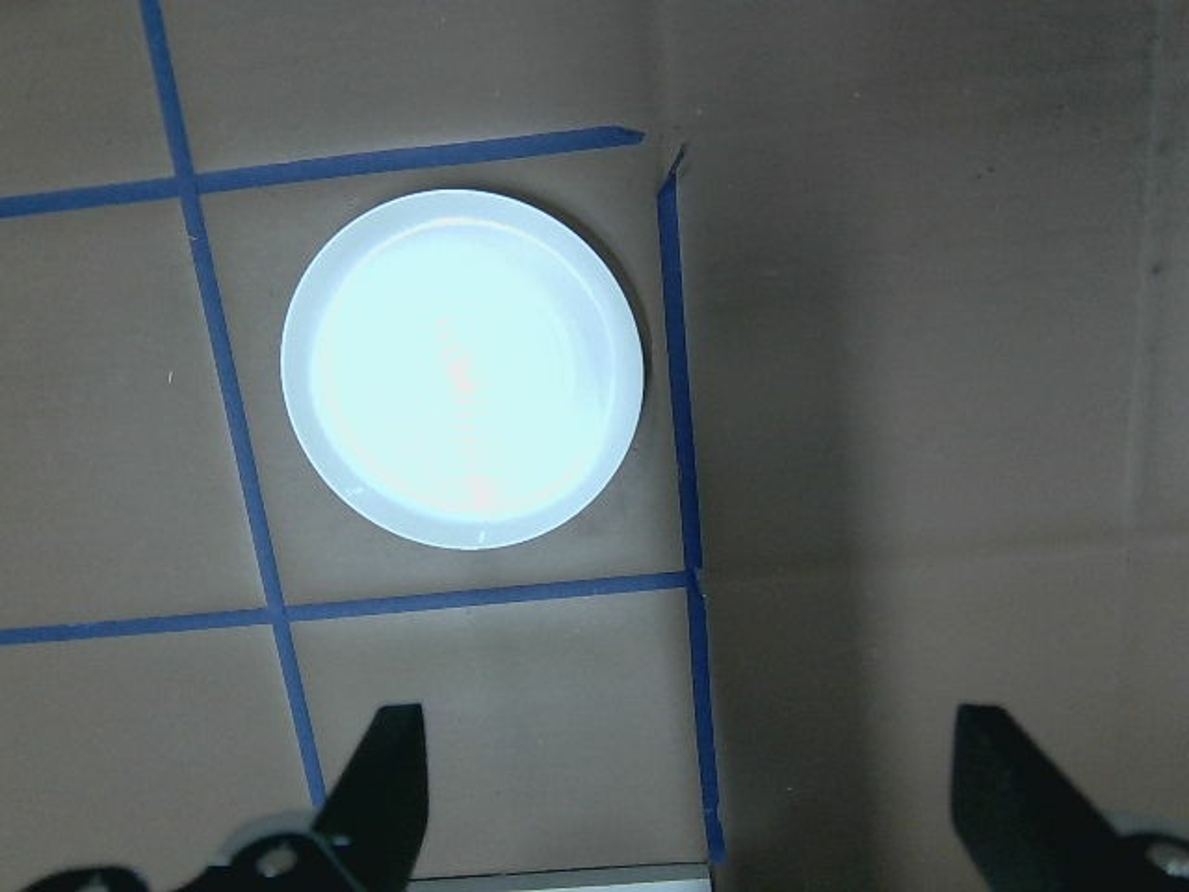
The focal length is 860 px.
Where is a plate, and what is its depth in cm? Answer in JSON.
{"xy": [465, 363], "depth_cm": 45.1}
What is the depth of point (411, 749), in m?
0.133
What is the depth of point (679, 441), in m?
0.463
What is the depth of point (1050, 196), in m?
0.425
